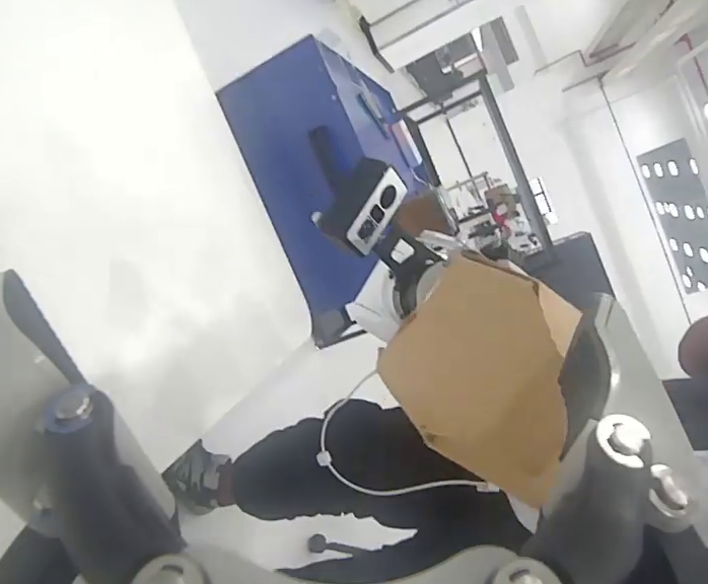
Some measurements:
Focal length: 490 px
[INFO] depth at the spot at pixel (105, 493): 7 cm.
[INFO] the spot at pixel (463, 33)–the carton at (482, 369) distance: 646 cm.
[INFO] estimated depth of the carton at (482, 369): 20 cm.
